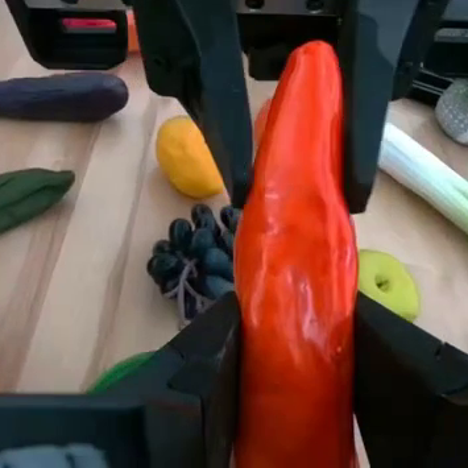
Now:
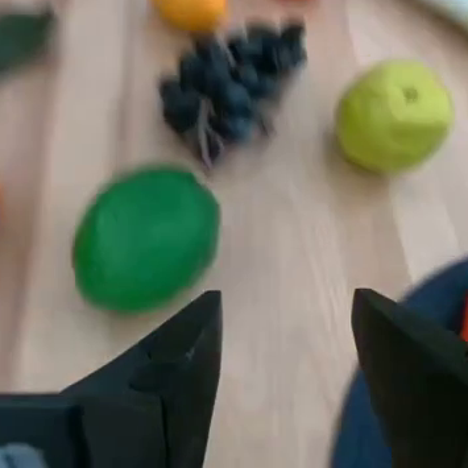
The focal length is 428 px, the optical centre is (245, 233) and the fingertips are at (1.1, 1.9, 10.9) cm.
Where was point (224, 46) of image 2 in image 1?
[216, 217]
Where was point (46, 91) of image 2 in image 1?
[52, 242]
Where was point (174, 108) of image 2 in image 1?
[161, 269]
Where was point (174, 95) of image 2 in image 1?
[163, 259]
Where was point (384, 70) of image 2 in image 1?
[359, 260]
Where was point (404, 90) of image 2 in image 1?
[376, 278]
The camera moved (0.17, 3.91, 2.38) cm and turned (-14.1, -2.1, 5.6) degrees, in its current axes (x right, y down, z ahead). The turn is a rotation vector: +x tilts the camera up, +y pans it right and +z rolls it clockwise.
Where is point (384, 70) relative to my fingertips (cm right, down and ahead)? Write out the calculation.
Match in image 1: (359, 260)
Lens distortion: small
Without the rotation = (359, 260) rotated by (14.1, 2.1, -5.6) degrees = (375, 141)
Disparity in y = 141 - 70 = 71 px
Pixels from centre = 141 - 233 = -92 px
Depth = (focal length × move down - pixels from centre × move ahead) / disparity = (428 × 3.91 - (-92) × 2.38) / 71 = (1673.48 - (-218.96)) / 71 = 1892.44 / 71 = 26.7 cm
Right of the camera = (x - centre x) × depth / focal length = (384 - 245) × 26.7 / 428 = 8.7 cm
Down from the camera = (y - centre y) × depth / focal length = (70 - 233) × 26.7 / 428 = -10.2 cm
Offset = (right, down, depth) - fingertips = (8.7, -10.2, 26.7) - (1.1, 1.9, 10.9) = (7.6, -12.1, 15.8) cm
Would the fingertips close on that exact spot? no
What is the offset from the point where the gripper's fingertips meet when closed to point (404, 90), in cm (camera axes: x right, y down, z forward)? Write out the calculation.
Match in image 1: (376, 278)
Lens distortion: small
Without the rotation = (376, 278) rotated by (14.1, 2.1, -5.6) degrees = (393, 158)
Disparity in y = 158 - 90 = 68 px
Pixels from centre = 158 - 233 = -75 px
Depth = (focal length × move down - pixels from centre × move ahead) / disparity = (428 × 3.91 - (-75) × 2.38) / 68 = (1673.48 - (-178.5)) / 68 = 1851.98 / 68 = 27.2 cm
Right of the camera = (x - centre x) × depth / focal length = (404 - 245) × 27.2 / 428 = 10.1 cm
Down from the camera = (y - centre y) × depth / focal length = (90 - 233) × 27.2 / 428 = -9.1 cm
Offset = (right, down, depth) - fingertips = (10.1, -9.1, 27.2) - (1.1, 1.9, 10.9) = (9.0, -11.0, 16.3) cm
Would the fingertips close on that exact spot? no
